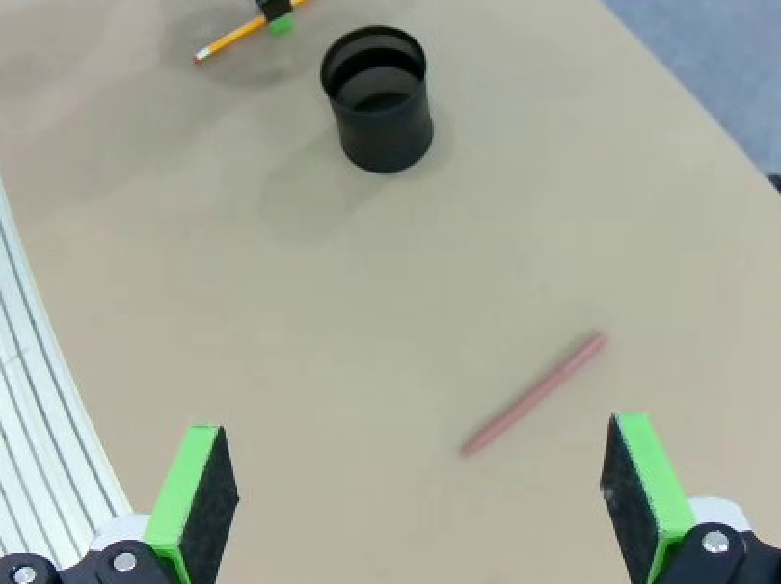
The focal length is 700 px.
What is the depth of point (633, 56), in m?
0.619
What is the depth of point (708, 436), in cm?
49.0
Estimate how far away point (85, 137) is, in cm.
64.2
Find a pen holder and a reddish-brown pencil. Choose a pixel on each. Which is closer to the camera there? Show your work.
Pen holder: pixel (375, 66), depth ≈ 57.3 cm
Reddish-brown pencil: pixel (537, 394), depth ≈ 51.1 cm
Depths: 51.1 < 57.3
Closer to the camera: reddish-brown pencil
